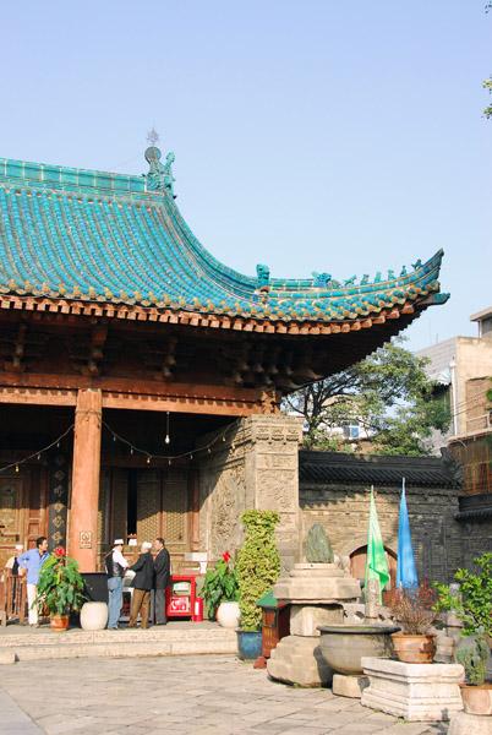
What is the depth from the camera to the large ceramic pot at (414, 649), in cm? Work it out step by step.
Edge pixels: (392, 647), (436, 647)
Physical size parallel to the image plane ≈ 37.9 cm
Apparent size = 436 - 392 = 44 px
Focal length ≈ 840 px
Depth = focal length × physical size / apparent size = 840 × 37.9 / 44 = 723.5 cm
